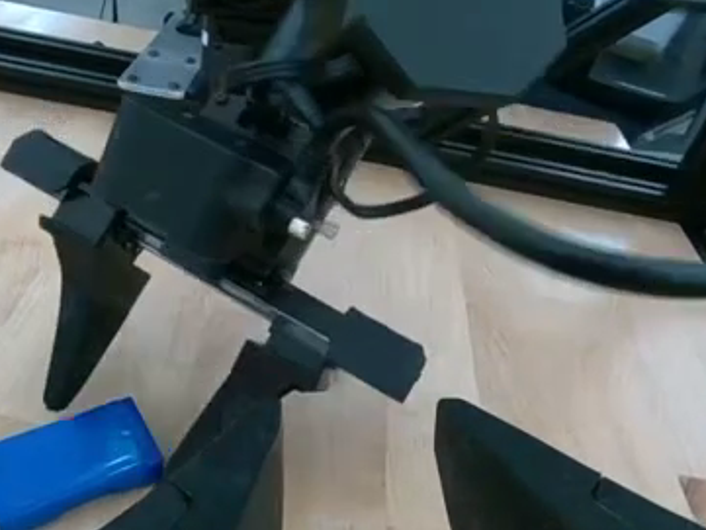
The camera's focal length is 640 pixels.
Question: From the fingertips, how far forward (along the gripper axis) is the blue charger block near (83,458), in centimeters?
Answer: 11.0

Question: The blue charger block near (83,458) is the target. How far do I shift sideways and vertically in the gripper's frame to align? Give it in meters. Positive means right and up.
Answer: (-0.093, -0.080)

